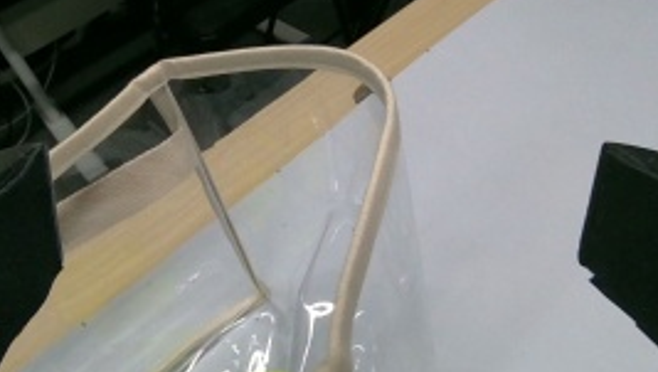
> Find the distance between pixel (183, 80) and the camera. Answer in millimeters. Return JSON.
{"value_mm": 258}
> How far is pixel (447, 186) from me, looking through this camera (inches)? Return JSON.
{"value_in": 16.9}
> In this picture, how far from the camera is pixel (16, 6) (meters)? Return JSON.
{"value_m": 1.337}
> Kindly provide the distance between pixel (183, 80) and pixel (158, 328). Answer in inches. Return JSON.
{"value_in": 8.1}
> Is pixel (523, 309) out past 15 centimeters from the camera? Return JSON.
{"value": true}
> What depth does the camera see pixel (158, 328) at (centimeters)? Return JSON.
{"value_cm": 38.1}
